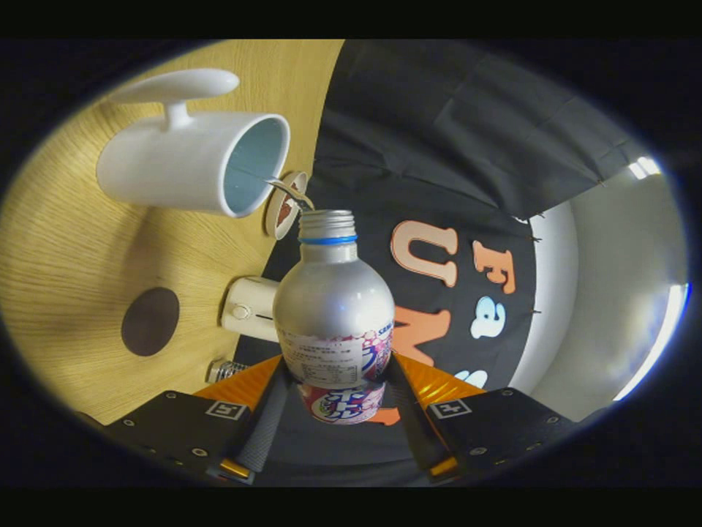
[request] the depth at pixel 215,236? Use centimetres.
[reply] About 31.6 centimetres from the camera.
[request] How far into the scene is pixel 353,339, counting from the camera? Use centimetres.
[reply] Depth: 10.2 centimetres.
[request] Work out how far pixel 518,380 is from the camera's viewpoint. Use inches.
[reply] I'd estimate 39.0 inches.
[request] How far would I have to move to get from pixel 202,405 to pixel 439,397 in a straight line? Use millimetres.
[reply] Roughly 95 millimetres in a straight line.
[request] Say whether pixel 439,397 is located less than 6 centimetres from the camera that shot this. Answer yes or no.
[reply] No
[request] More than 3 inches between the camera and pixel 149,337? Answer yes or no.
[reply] Yes
